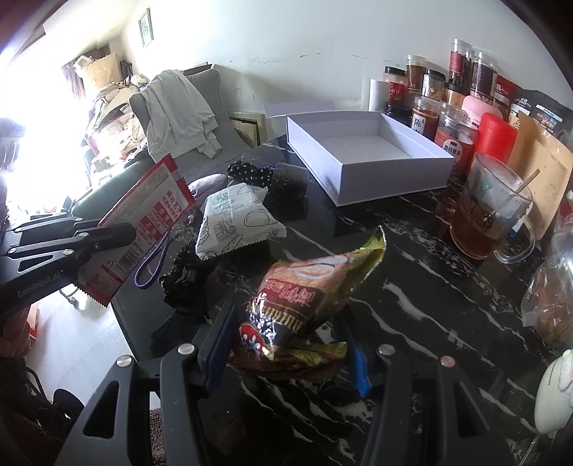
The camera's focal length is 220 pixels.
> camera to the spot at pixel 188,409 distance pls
Around 2 inches.
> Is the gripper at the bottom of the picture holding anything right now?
It appears to have a crumpled, shiny gold and reddish-brown packet between its dark jaws.
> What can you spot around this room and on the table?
I can see a dark marbled table with shiny packets, a white box, jars, and a glass mug of brown liquid, plus robot grippers and a chair with a light cloth draped over it.
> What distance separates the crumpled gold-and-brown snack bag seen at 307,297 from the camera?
Around 4 inches.
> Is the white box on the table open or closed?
The white box is open at the top.
